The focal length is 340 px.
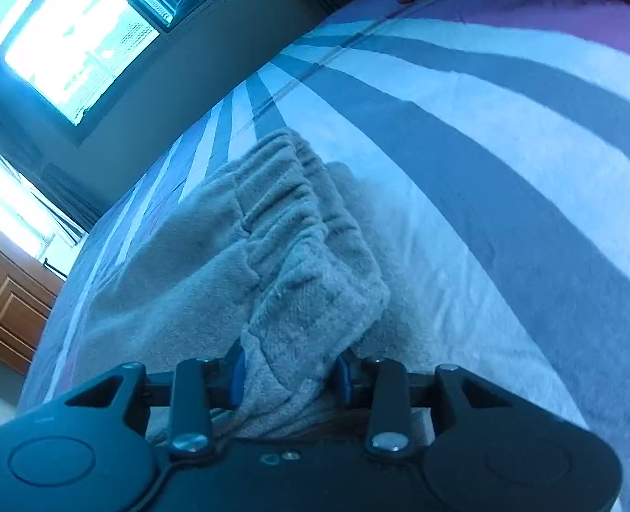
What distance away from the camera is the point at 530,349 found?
0.333ft

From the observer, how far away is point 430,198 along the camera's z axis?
17.6 cm

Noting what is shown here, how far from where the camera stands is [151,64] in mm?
1424

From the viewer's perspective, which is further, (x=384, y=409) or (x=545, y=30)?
(x=545, y=30)

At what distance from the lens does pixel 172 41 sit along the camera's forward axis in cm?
139.7

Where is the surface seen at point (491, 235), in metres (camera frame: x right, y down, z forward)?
(0.081, -0.010, 0.139)

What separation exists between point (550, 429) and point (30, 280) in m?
2.428

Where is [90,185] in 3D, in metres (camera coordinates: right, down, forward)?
(-1.309, -0.424, 1.619)

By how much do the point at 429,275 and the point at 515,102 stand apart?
0.458 ft

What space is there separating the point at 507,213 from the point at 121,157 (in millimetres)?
1966

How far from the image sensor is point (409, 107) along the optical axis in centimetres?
24.3

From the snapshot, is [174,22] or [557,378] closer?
[557,378]

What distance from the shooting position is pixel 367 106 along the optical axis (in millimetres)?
286

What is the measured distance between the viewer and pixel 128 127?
1.549m

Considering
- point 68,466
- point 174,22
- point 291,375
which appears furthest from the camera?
point 174,22

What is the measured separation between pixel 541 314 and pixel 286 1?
6.450 ft

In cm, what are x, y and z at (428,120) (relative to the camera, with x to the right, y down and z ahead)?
(8.2, -9.8, 21.9)

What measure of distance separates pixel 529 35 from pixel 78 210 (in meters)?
2.043

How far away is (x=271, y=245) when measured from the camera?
14.7 centimetres

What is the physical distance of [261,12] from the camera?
1452mm

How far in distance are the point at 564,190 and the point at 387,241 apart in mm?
95

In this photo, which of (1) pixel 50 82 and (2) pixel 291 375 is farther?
(1) pixel 50 82

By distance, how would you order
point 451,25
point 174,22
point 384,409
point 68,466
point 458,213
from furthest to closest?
1. point 174,22
2. point 451,25
3. point 458,213
4. point 384,409
5. point 68,466
